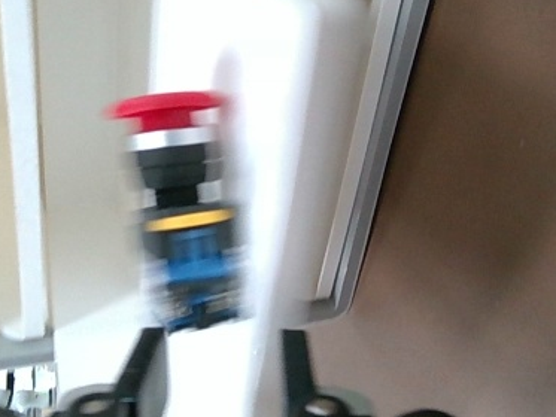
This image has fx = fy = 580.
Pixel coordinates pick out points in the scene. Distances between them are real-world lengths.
Q: How far is pixel (336, 373) away from pixel (264, 404)? Roughly is fine.
A: About 11 in.
Q: How far does pixel (336, 373) lie from the point of view of this shot? Roughly is fine.
A: Roughly 18 in from the viewpoint.
Q: Which is at less depth: pixel (552, 103) or pixel (354, 276)?
A: Pixel (552, 103) sits closer.
Q: Between pixel (264, 404) and pixel (32, 58), how much farther out is the latter? Roughly is fine.
A: Pixel (32, 58) is 3 in farther back.
Q: Which sits in front relative to the camera, pixel (488, 221) or pixel (349, 362)?
A: Pixel (488, 221) is the nearer one.
Q: Estimate the true distance between pixel (488, 221) and pixel (32, 58). Roughly is fine.
A: ~9 in
